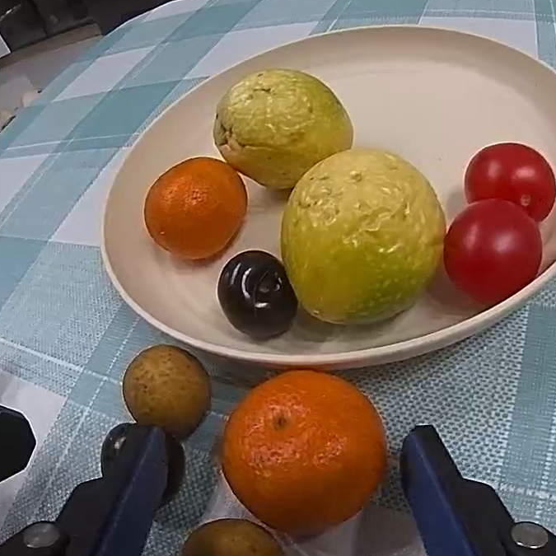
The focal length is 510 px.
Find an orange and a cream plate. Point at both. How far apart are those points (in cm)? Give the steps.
Orange: at (301, 441), depth ≈ 10.9 cm
Cream plate: at (429, 95), depth ≈ 21.2 cm
Gap in the image plane ≈ 14.5 cm
Depth gap = 21.2 - 10.9 = 10.3 cm
Straight-line distance = √(gap in the image plane² + depth gap²) = √(14.5² + 10.3²) = 17.8 cm
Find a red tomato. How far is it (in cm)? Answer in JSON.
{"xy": [516, 173], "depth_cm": 13.8}
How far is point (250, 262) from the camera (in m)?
0.15
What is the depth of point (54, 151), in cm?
31.7
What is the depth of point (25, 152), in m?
0.34
